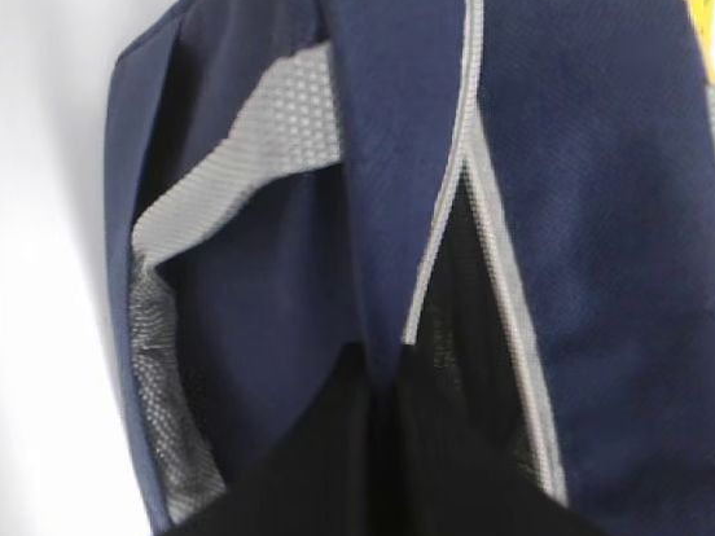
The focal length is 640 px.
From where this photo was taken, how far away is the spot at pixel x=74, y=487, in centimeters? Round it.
Approx. 31 centimeters.

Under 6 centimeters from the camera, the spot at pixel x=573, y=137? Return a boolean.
False

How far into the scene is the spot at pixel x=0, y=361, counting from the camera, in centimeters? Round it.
Approx. 30 centimeters.

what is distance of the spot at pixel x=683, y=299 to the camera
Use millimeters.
Approx. 129 millimeters.

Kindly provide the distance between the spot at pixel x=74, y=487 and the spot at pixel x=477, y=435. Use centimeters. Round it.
Approx. 28 centimeters.

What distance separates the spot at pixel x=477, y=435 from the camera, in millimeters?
Approx. 86 millimeters.

